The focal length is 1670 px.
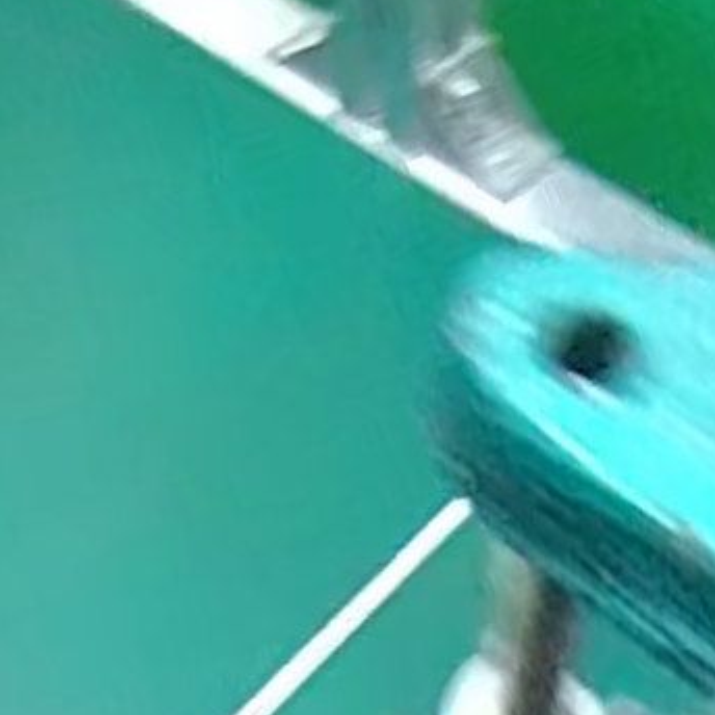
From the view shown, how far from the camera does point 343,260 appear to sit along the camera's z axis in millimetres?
693

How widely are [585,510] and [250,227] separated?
0.595 m

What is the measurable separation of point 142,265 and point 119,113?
6.6 centimetres

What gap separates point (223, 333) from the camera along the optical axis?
0.714 meters

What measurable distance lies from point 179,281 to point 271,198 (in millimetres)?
57

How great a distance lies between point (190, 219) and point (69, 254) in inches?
2.14

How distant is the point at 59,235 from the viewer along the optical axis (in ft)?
2.340

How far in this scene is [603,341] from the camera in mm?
115

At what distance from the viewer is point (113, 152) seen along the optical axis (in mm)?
701

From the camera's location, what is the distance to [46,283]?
0.718m

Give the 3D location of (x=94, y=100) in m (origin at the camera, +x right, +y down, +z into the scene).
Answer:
(-0.109, -0.107, 0.694)

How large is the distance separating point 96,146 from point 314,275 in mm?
107

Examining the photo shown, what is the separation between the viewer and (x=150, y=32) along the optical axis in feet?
2.177

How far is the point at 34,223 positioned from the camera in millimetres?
711

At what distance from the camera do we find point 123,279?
716mm

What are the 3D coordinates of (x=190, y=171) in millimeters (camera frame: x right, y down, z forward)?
(-69, -77, 692)

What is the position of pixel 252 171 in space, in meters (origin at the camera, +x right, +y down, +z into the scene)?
(-0.043, -0.077, 0.688)

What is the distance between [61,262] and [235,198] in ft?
0.271
